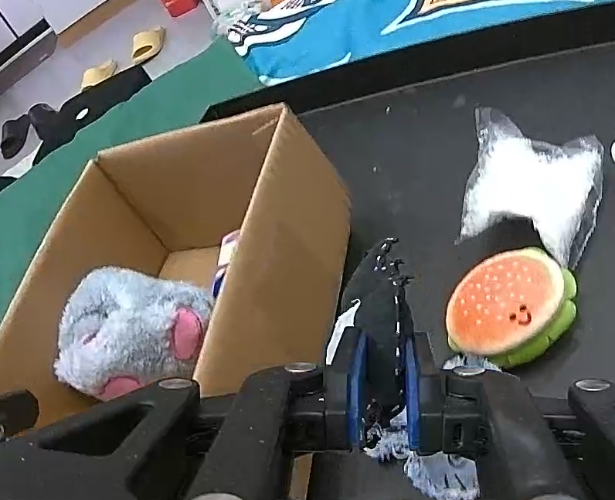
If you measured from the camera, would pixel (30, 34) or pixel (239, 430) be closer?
pixel (239, 430)
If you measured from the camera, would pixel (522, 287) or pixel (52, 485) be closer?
pixel (52, 485)
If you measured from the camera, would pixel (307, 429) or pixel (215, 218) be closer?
pixel (307, 429)
